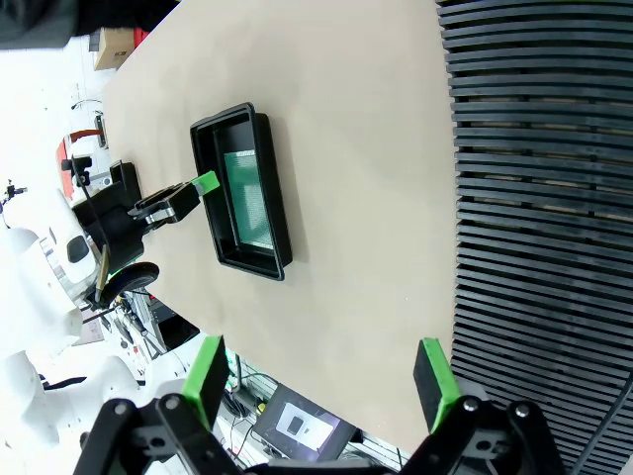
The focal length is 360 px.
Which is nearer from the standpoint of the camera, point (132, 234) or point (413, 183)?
point (413, 183)

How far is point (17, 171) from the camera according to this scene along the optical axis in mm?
2265

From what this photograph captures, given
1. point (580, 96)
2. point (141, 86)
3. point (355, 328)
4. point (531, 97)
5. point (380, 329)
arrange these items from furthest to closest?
point (141, 86) > point (355, 328) > point (380, 329) > point (531, 97) > point (580, 96)

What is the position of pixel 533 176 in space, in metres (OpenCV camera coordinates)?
(0.126, -0.041, 0.175)

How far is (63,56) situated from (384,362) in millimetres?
3671

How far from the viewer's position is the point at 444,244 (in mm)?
258

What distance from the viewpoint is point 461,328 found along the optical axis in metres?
0.24

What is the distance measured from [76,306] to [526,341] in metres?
0.42

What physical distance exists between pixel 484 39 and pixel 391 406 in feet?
1.18

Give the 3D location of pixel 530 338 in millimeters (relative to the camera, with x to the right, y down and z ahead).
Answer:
(146, 63, 204)

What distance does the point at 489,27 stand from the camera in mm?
159

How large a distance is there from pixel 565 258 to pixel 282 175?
0.910ft

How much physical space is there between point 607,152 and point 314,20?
9.95 inches

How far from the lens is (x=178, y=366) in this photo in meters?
0.88

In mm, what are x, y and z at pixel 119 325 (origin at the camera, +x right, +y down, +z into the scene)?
(-1452, 578, 2272)

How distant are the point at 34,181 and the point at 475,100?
3.48m

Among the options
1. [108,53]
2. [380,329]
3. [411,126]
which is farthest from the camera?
[108,53]

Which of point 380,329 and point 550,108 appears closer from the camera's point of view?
point 550,108

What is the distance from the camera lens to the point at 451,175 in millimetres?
235

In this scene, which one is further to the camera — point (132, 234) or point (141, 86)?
point (141, 86)

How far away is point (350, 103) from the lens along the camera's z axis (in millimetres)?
274

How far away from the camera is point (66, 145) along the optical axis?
55.72 inches

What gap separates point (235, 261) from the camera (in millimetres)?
444
